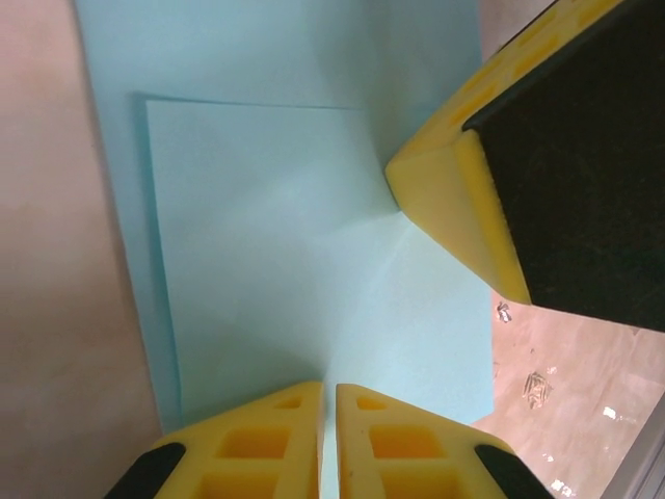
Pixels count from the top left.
Q: Which one is closer to the lens, the point at (376,393) or the point at (562,365), in this image?
A: point at (376,393)
Q: Which one is closer to the lens, the point at (583,392) or the point at (331,125), in this image?
A: point at (331,125)
Q: Which one is closer to the lens, the point at (360,257) or the point at (43,462), in this image?
A: point at (43,462)
Q: What depth would a depth sensor at the camera report for the point at (236,305) in centimeters? Number only.
A: 8.1
